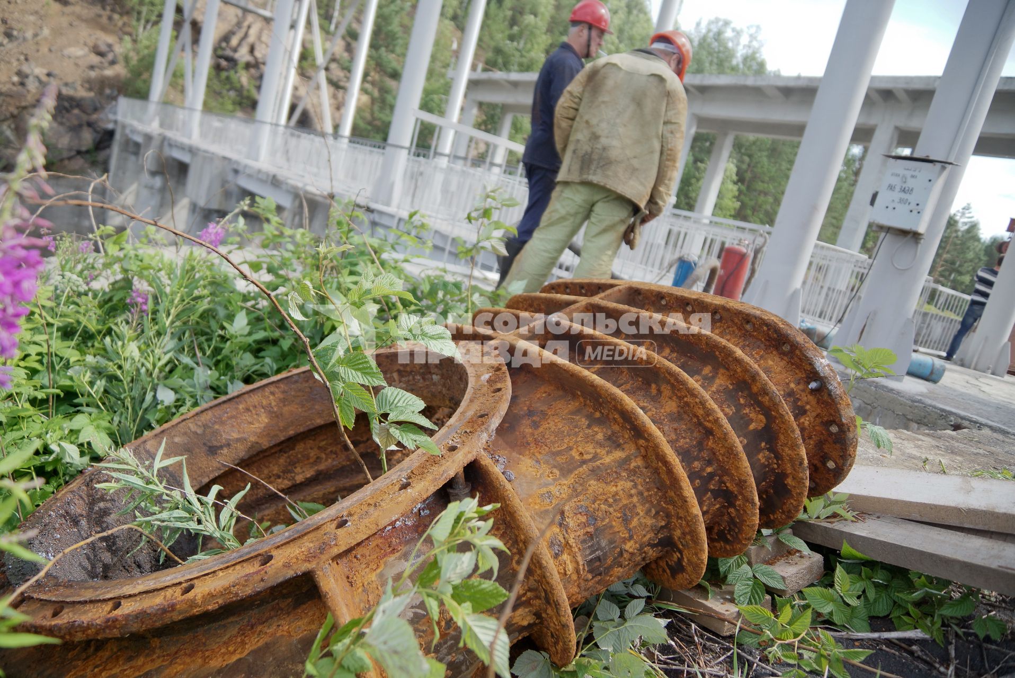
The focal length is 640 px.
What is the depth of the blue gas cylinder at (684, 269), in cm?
678.5
